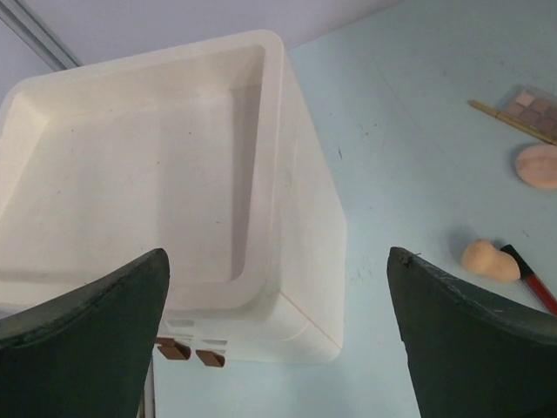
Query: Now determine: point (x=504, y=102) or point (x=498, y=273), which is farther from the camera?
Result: Point (x=504, y=102).
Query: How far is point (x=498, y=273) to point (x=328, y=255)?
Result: 175 millimetres.
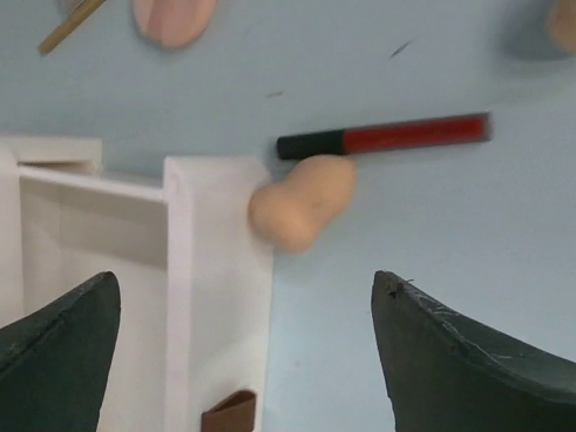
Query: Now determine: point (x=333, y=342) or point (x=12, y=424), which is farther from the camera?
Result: Point (x=333, y=342).
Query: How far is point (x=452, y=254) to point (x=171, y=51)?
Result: 201 millimetres.
